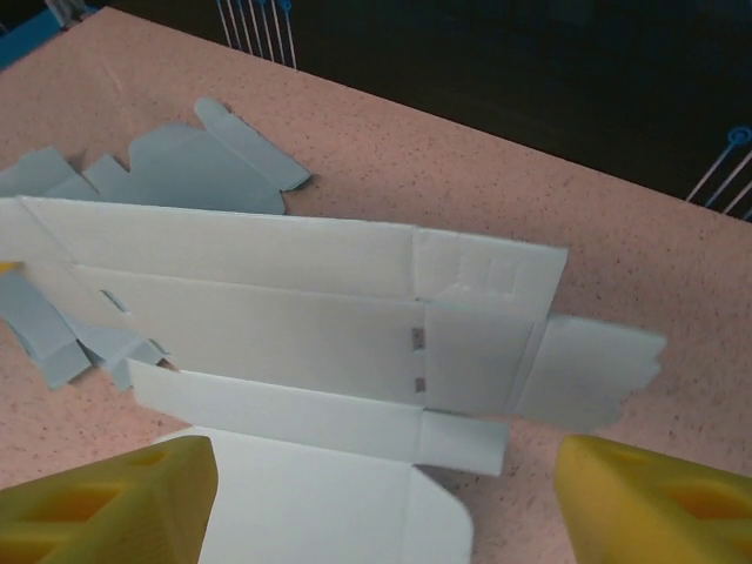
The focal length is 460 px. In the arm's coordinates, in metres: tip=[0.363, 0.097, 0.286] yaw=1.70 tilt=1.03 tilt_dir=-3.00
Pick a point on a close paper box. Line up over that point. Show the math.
Close paper box: at (341, 347)
Going straight down, the gripper lands at: (390, 547)
Offset right in the image ≈ -0.020 m
Offset up in the image ≈ 0.068 m
Image right, in the arm's axes = (cos(yaw), sin(yaw)) = (cos(1.70), sin(1.70)) = (-0.129, 0.992)
Image up, in the arm's axes = (-sin(yaw), cos(yaw)) = (-0.992, -0.129)
Move = offset right * image right + offset up * image up = -0.020 * (-0.129, 0.992) + 0.068 * (-0.992, -0.129) = (-0.065, -0.029) m
Goal = tip + move = (0.363, 0.097) + (-0.065, -0.029) = (0.298, 0.068) m
Distance to move = sqrt((-0.065)^2 + (-0.029)^2) = 0.071 m
Already lined up (within 0.02 m)? 0.071 >= 0.02, so no
